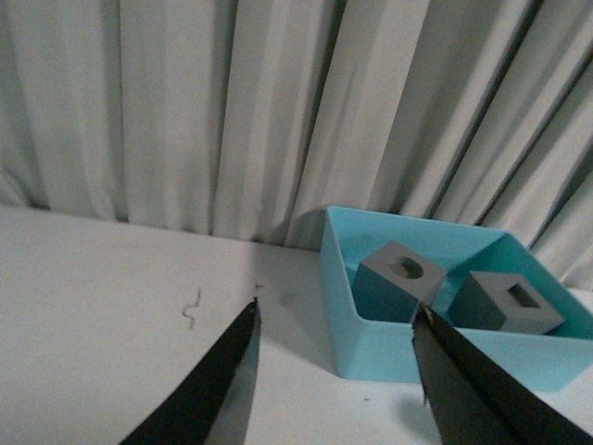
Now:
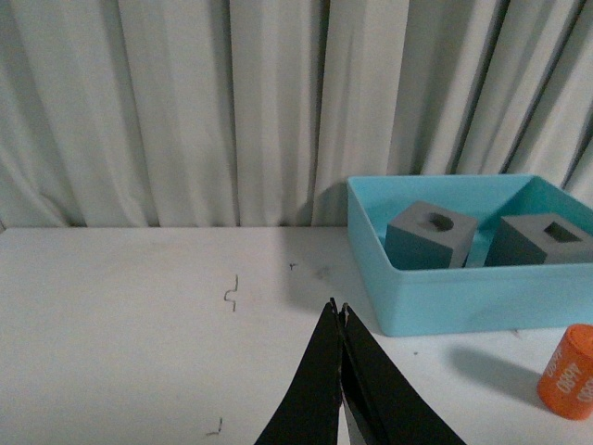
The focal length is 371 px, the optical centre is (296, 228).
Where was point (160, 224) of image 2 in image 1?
[129, 220]
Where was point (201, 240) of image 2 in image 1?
[169, 244]
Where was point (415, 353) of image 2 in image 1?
[366, 400]
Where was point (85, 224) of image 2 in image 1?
[48, 208]
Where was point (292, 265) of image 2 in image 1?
[258, 286]
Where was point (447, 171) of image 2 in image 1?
[425, 215]
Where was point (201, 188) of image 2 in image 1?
[177, 192]
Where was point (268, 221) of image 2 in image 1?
[241, 234]
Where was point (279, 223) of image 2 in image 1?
[252, 239]
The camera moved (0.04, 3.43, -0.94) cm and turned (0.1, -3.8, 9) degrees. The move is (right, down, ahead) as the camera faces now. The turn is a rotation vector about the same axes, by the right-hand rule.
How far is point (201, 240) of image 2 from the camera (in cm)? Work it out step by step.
Same point in image 1: (169, 244)
Lens distortion: small
With the camera's turn undone = (169, 244) rotated by (-0.1, 3.8, -9) degrees = (200, 262)
Parallax in y = 262 - 240 = 22 px
Pixels from centre = 262 - 228 = 34 px
Depth = (focal length * move down - pixels from centre * move ahead) / parallax = (371 * 3.43 - 34 * (-0.94)) / 22 = (1272.53 - (-31.96)) / 22 = 1304.49 / 22 = 59.3 cm
